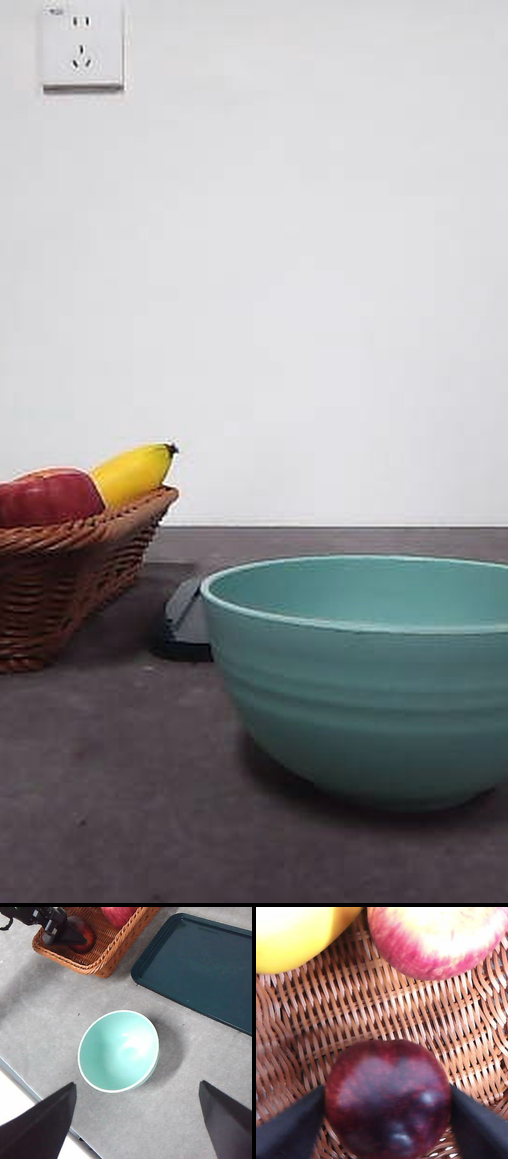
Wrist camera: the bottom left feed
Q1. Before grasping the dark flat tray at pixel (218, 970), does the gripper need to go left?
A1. No

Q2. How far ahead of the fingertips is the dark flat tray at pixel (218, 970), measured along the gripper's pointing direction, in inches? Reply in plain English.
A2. The gripper's remaining advance to be level with the dark flat tray at pixel (218, 970) is 11.4in.

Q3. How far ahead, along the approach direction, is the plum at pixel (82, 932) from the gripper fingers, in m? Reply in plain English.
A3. In the pointing direction, the distance still to close between the jaws and the plum at pixel (82, 932) is 0.387m.

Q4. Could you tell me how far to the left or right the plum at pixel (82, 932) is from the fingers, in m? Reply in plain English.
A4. Measured left/right from the fingertips, the plum at pixel (82, 932) sits 0.104m left.

